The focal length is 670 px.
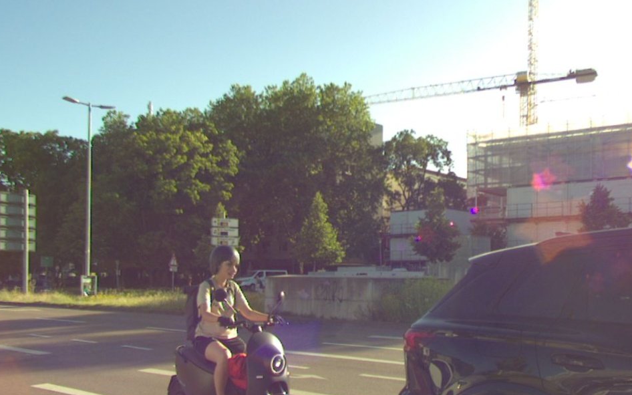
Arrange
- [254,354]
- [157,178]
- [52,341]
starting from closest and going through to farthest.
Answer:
[254,354]
[52,341]
[157,178]

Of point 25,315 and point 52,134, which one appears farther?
point 52,134

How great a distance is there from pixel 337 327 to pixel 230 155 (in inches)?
2133

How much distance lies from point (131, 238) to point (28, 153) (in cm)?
2139

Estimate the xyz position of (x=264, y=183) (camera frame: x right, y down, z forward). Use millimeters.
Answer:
(-5711, -1457, 75722)

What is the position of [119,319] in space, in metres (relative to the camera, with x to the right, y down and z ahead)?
(-6.07, 3.68, 20.67)

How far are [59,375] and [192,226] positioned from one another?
179 ft

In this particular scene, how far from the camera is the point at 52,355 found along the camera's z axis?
12.0 metres

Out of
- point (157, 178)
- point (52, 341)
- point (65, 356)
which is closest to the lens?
point (65, 356)

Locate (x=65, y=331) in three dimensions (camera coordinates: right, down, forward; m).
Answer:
(-6.27, 3.28, 16.77)

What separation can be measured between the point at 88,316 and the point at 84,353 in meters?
10.6

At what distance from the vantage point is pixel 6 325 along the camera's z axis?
1944 centimetres

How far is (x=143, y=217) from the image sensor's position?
6557 cm

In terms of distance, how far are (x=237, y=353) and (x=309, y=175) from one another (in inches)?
2680

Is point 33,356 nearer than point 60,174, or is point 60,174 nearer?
point 33,356

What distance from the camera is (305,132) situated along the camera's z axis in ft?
265

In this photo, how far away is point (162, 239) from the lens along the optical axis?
66.2 meters

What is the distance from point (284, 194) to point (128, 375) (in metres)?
66.1

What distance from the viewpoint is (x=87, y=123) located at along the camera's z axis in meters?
29.8

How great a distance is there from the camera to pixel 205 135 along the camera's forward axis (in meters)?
73.6

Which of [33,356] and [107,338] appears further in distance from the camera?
[107,338]

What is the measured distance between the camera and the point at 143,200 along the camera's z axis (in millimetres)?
63925

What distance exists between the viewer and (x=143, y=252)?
203ft
